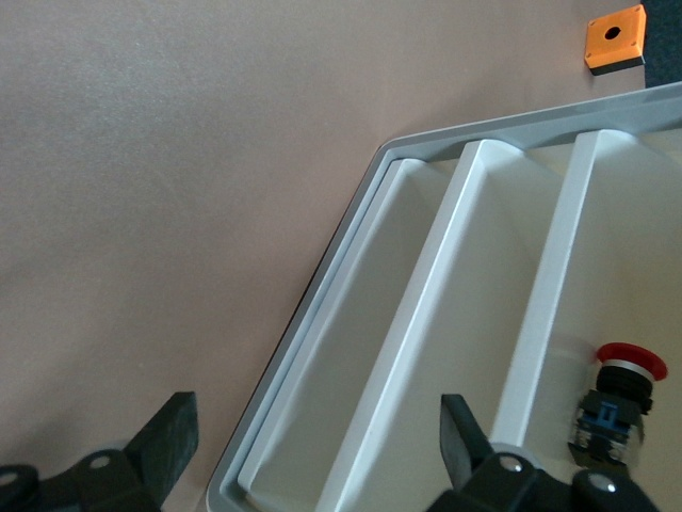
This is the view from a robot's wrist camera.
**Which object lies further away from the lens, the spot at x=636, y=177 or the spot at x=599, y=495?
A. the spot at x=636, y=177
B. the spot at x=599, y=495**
A

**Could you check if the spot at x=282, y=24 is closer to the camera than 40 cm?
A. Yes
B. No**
A

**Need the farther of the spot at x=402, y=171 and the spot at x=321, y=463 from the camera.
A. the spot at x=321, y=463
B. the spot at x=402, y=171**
B

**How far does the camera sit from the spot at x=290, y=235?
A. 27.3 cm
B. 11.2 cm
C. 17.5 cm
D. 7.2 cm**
A

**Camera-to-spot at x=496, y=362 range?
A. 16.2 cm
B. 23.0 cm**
B

